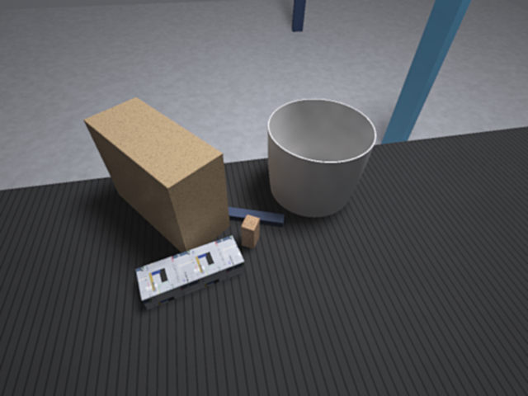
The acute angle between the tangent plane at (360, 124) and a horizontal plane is 89°.
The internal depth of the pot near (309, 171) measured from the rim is 144 millimetres.
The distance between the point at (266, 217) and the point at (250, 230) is 74 millimetres.
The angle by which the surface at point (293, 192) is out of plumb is 5°.
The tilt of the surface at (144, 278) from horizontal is 0°.
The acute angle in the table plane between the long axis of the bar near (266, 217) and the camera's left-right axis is 9°.
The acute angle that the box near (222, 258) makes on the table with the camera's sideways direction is 25°.
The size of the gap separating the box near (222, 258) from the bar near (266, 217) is 56 millimetres.
